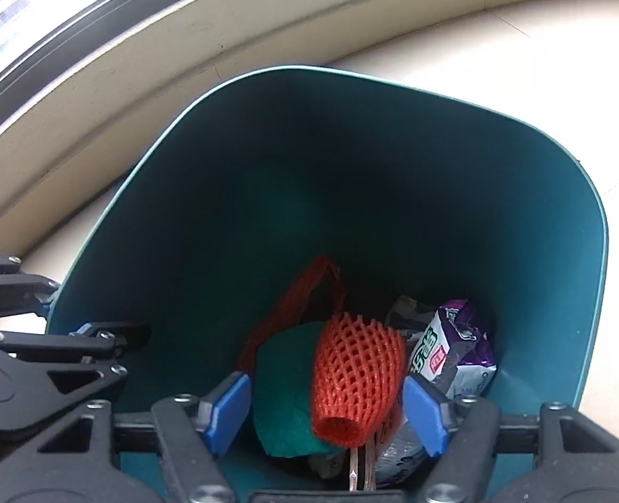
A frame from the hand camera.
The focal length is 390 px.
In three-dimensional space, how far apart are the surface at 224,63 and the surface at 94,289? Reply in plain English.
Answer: Roughly 52.1 cm.
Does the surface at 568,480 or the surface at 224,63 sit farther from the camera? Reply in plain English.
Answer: The surface at 224,63.
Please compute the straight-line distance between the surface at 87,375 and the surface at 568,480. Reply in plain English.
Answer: I'd say 15.1 cm.
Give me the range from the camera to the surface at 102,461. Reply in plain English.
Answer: The surface at 102,461 sits about 6.0 cm away.
